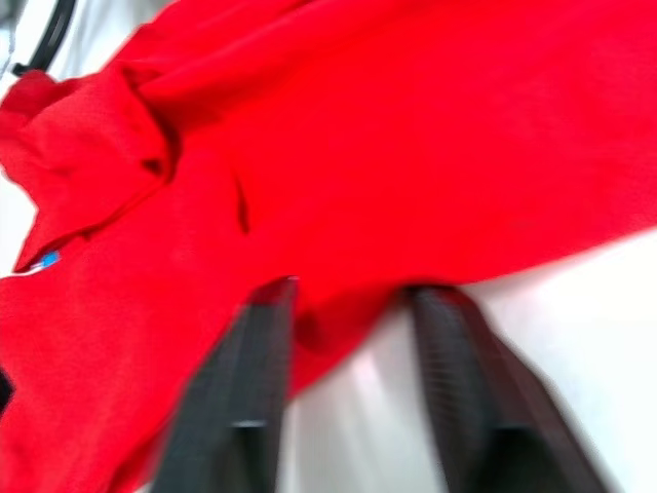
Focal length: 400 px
How far away from the viewer does the point at (144, 369) sit? Answer in inches. No need to be exact. Answer in a sentence. -> The distance between the lens and the point at (144, 369) is 5 inches.
From the camera, how far is the point at (264, 73)? Answer in inches. No need to be exact. Answer in a sentence. -> From the lens, the point at (264, 73) is about 5 inches away.
Camera distance of the point at (68, 279)? Answer in inches. No need to be exact. Answer in a sentence. -> Seen from the camera, the point at (68, 279) lies at a depth of 6 inches.
Looking at this photo, is the point at (86, 380) farther from the camera than the point at (636, 242)? (yes/no) -> yes
I need to know: is the point at (445, 278) over 7 inches from the camera? (yes/no) -> no
